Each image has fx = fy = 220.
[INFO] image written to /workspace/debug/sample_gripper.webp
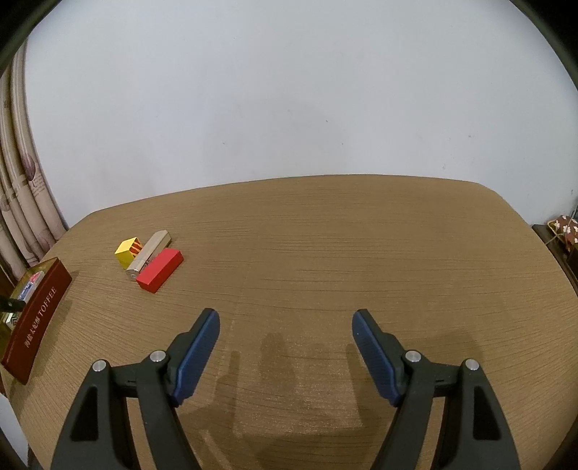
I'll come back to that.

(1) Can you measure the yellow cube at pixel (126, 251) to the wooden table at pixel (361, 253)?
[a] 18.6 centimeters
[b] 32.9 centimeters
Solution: [b] 32.9 centimeters
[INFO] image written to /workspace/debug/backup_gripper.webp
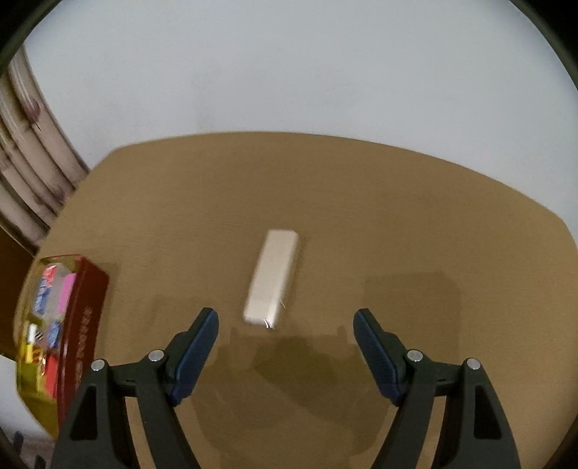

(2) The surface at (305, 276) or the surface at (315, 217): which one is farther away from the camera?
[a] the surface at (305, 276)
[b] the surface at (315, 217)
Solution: [b] the surface at (315, 217)
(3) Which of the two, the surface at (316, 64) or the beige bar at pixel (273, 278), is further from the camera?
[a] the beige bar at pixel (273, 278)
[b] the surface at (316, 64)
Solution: [b] the surface at (316, 64)
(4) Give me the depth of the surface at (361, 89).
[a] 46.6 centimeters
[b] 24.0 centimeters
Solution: [b] 24.0 centimeters
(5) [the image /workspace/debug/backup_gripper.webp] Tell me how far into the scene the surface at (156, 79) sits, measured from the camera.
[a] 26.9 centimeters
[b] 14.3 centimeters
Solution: [a] 26.9 centimeters
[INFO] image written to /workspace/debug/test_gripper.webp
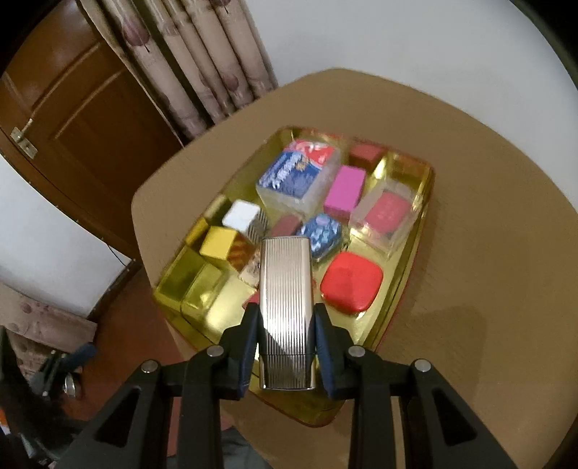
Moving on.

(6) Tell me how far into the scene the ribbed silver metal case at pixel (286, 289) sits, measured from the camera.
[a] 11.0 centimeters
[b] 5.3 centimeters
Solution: [a] 11.0 centimeters
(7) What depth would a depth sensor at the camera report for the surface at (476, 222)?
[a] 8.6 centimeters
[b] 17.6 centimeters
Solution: [b] 17.6 centimeters
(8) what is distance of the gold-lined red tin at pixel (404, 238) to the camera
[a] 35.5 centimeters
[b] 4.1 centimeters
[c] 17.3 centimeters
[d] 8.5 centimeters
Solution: [c] 17.3 centimeters
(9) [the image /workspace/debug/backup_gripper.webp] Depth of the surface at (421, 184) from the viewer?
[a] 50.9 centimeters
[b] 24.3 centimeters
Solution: [b] 24.3 centimeters
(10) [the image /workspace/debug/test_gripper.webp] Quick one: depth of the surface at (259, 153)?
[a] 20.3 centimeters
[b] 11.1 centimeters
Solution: [a] 20.3 centimeters
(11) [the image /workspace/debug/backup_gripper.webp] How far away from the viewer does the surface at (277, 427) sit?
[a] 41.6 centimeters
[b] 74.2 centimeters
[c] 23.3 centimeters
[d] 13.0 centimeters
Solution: [d] 13.0 centimeters
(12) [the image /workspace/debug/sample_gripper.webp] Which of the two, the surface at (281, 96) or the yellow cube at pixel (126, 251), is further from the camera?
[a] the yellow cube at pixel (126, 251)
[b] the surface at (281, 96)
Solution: [b] the surface at (281, 96)
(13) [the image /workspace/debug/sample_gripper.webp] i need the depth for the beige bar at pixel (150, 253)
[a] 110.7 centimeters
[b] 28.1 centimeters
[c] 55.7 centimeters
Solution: [b] 28.1 centimeters
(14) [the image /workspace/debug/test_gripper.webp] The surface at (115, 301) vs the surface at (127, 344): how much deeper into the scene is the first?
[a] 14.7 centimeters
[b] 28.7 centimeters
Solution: [a] 14.7 centimeters
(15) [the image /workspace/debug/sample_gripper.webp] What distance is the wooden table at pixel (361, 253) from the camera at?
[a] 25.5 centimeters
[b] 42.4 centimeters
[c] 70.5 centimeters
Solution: [a] 25.5 centimeters
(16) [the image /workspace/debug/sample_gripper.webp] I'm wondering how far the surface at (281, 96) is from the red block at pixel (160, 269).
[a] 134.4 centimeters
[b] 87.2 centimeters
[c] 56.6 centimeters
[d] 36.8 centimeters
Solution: [d] 36.8 centimeters
